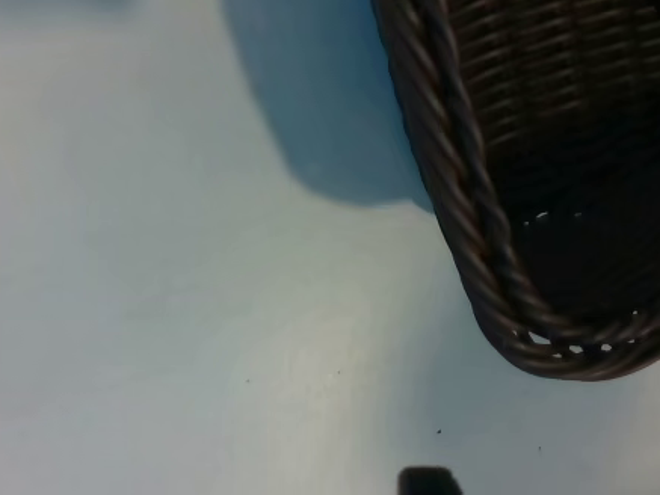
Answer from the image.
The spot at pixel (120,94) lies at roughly 236 millimetres from the camera.
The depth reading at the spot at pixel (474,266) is 199 millimetres.
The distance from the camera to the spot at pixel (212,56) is 241 millimetres.
